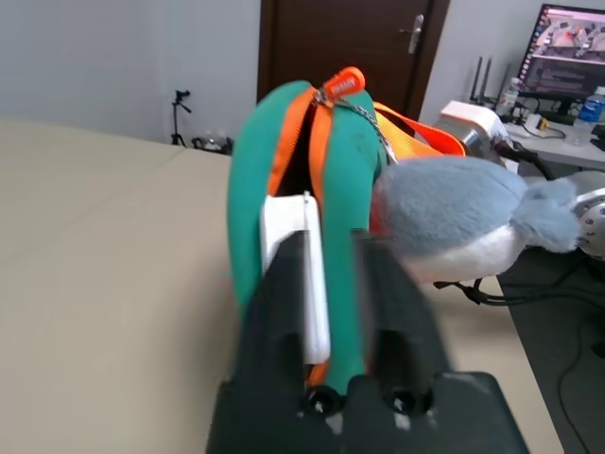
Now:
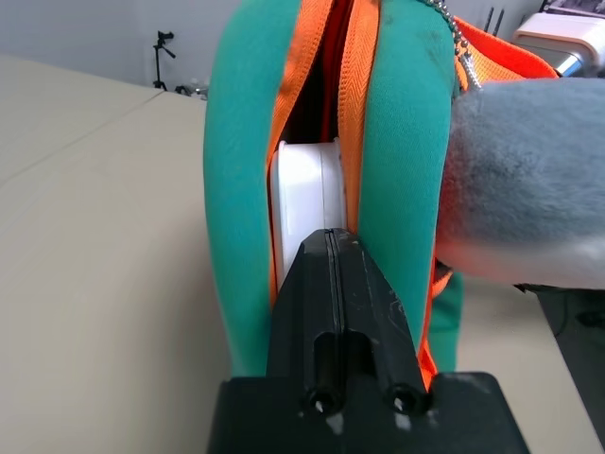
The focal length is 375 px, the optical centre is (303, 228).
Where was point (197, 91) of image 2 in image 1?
[211, 141]
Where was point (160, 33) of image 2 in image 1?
[178, 92]
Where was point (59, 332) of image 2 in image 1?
[111, 345]
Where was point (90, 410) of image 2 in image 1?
[139, 401]
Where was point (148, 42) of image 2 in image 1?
[167, 99]
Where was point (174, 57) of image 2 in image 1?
[190, 112]
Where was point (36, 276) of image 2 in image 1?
[91, 303]
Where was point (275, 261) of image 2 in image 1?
hidden
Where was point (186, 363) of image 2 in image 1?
[211, 368]
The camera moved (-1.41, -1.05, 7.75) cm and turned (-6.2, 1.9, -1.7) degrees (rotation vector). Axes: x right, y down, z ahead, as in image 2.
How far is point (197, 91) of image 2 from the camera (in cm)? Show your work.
In image 1: (211, 141)
Lens distortion: small
With the camera's turn undone = (211, 141) rotated by (6.2, -1.9, 1.7) degrees = (198, 93)
Shift in y = 93 - 91 = 2 px, too small to triangulate
Depth ~ 233.7 cm
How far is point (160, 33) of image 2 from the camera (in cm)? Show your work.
In image 1: (178, 92)
Lens distortion: small
With the camera's turn undone = (178, 92) rotated by (6.2, -1.9, 1.7) degrees = (163, 38)
Shift in y = 38 - 33 = 5 px, too small to triangulate
Depth ~ 225.0 cm
